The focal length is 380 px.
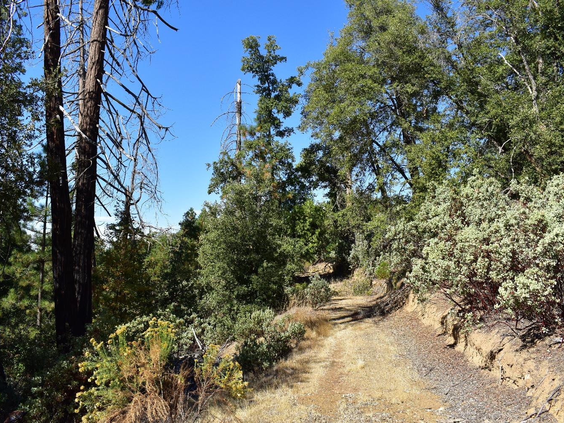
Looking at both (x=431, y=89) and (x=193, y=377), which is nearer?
(x=193, y=377)

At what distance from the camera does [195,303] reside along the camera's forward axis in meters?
12.2

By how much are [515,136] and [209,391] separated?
12.0 m

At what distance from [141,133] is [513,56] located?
14.1 meters

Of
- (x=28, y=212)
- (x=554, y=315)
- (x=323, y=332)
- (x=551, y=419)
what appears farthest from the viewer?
(x=323, y=332)

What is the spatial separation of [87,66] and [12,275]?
361 inches

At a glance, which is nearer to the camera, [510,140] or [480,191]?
[480,191]

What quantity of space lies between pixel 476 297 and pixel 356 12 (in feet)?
52.0

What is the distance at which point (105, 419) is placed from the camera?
4271mm

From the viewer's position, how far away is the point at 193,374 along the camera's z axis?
6.12 m

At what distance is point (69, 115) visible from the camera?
7120 mm

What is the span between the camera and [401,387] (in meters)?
6.51

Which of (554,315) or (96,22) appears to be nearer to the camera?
(554,315)

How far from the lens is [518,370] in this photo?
564cm

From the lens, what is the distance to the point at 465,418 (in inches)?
203

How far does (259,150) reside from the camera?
20383 mm

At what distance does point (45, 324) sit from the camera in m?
9.64

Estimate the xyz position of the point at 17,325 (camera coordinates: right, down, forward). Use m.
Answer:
(-6.68, 2.90, 9.51)

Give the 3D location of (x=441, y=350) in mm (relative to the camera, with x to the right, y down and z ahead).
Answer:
(3562, 3105, 8471)

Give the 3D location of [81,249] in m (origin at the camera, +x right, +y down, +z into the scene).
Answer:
(-3.84, 0.73, 7.23)

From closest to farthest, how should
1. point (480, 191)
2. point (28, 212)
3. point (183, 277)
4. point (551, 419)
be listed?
point (551, 419), point (28, 212), point (480, 191), point (183, 277)

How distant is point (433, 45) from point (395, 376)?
46.5 feet

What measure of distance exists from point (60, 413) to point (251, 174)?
11667 mm
